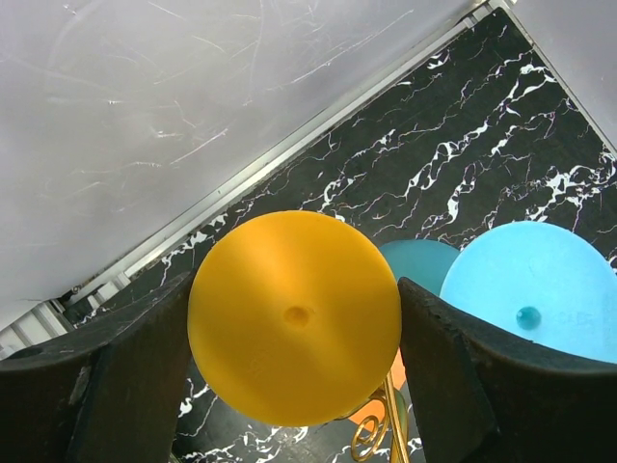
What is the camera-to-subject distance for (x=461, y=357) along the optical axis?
0.274ft

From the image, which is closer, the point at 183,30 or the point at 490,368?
the point at 490,368

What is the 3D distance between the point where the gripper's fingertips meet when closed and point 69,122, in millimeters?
143

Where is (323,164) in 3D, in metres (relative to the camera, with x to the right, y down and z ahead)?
(0.028, -0.089, 0.487)

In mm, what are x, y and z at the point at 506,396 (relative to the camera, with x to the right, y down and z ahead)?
(36, 28, 65)

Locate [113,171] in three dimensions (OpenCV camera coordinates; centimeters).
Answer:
(-13.4, -4.5, 26.8)

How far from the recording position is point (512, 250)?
0.144m

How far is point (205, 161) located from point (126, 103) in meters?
0.173

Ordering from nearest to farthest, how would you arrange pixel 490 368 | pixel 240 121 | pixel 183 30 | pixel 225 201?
1. pixel 490 368
2. pixel 183 30
3. pixel 240 121
4. pixel 225 201

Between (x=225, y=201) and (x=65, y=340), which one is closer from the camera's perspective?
(x=65, y=340)

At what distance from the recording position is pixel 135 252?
468mm

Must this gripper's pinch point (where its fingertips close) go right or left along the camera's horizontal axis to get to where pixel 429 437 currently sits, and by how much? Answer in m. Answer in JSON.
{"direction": "right", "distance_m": 0.037}

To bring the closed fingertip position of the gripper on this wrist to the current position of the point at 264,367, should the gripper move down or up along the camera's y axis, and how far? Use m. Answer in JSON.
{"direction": "down", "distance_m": 0.025}

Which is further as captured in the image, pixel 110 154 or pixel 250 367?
pixel 110 154

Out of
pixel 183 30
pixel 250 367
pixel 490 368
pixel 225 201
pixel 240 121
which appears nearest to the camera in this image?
pixel 490 368

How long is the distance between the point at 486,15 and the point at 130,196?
1.698 feet

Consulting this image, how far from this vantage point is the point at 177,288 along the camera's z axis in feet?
0.401

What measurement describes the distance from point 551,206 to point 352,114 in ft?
0.981

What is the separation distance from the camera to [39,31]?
0.136 meters

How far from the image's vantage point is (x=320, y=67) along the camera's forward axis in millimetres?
356

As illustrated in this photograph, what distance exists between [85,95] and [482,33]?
527 millimetres

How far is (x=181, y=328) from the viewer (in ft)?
0.398

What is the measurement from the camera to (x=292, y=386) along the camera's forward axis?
0.413 ft

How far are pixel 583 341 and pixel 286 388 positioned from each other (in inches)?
4.48

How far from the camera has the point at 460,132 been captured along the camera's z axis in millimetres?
503

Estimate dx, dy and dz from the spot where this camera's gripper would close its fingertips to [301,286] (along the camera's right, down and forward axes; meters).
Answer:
(0.002, -0.001, -0.021)

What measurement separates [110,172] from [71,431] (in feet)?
0.770
